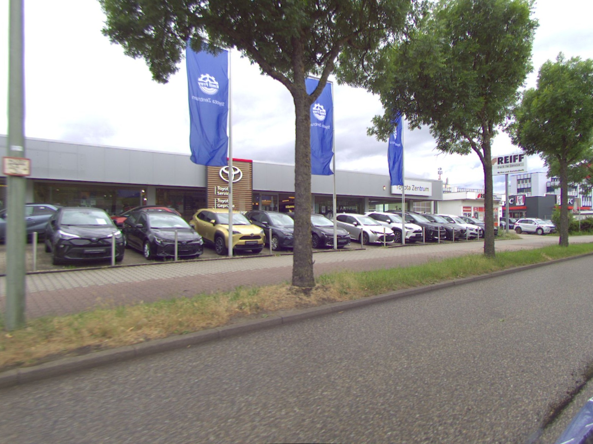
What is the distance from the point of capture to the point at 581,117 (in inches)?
607

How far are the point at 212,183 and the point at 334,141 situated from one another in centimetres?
684

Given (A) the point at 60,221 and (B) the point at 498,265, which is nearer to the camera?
(B) the point at 498,265

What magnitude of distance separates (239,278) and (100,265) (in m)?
4.37

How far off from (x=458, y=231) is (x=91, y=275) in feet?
67.3

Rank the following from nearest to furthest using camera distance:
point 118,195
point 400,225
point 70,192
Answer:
point 400,225
point 70,192
point 118,195

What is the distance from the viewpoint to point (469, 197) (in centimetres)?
4518

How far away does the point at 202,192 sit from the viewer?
2141 centimetres

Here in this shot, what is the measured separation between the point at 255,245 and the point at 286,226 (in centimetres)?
197

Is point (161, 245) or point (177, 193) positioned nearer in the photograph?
point (161, 245)

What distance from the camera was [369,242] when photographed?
18.8 metres

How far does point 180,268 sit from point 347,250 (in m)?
7.40

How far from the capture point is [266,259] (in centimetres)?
1211

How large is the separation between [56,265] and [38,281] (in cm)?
233

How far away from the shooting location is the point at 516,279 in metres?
9.03

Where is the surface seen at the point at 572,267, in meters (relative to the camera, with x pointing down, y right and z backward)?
(1.39, 8.70, -11.41)

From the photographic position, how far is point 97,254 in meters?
10.5

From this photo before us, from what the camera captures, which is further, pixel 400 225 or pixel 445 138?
pixel 400 225

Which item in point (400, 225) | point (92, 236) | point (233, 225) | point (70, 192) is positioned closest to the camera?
point (92, 236)

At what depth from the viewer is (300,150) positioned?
683 cm

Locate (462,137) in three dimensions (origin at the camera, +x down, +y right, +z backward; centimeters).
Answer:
(-293, 599, -1311)

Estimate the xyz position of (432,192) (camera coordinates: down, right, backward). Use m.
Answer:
(-2.16, 10.44, -28.01)

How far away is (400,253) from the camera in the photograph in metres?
14.7
